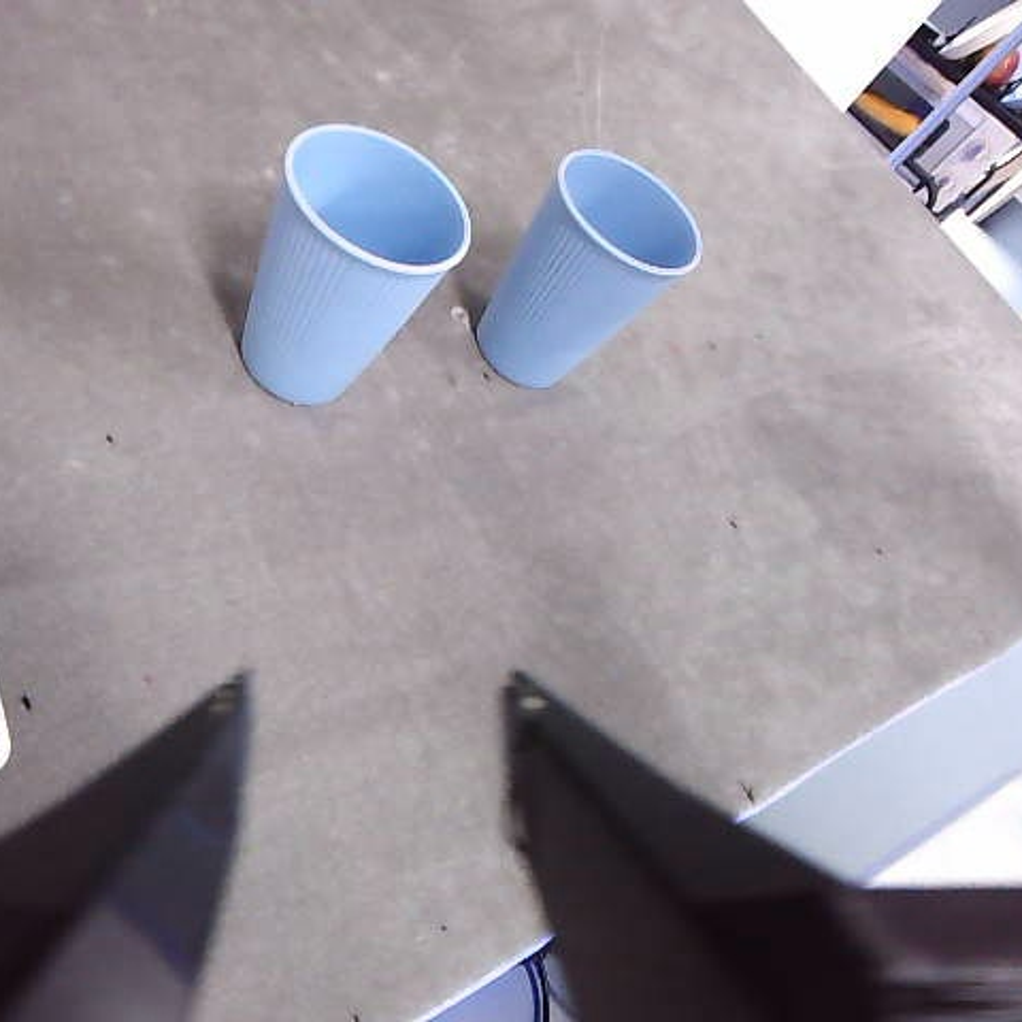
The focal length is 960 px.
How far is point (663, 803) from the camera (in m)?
0.094
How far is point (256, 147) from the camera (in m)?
0.554
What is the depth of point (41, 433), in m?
0.397
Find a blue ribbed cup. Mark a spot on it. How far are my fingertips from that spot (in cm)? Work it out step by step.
Where the fingertips would meet: pixel (385, 744), depth ~ 12.3 cm
Blue ribbed cup: pixel (369, 228), depth ~ 44.7 cm
Ahead = object depth - fingertip depth = 44.7 - 12.3 = 32.4 cm
Right of the fingertips ~ -0.5 cm
Down from the fingertips ~ -16.1 cm
Total distance = sqrt(ahead**2 + right**2 + down**2) = sqrt(32.4**2 + (-0.5)**2 + (-16.1)**2) = 36.2 cm
